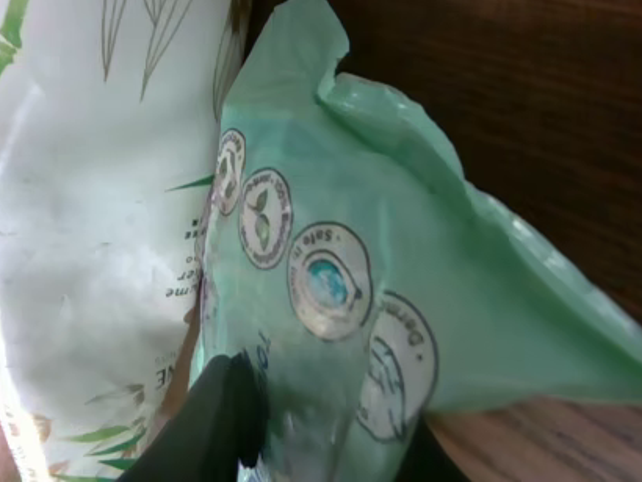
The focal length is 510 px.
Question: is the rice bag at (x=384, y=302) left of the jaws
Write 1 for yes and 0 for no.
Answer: 0

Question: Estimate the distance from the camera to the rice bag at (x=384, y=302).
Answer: 7.2 centimeters

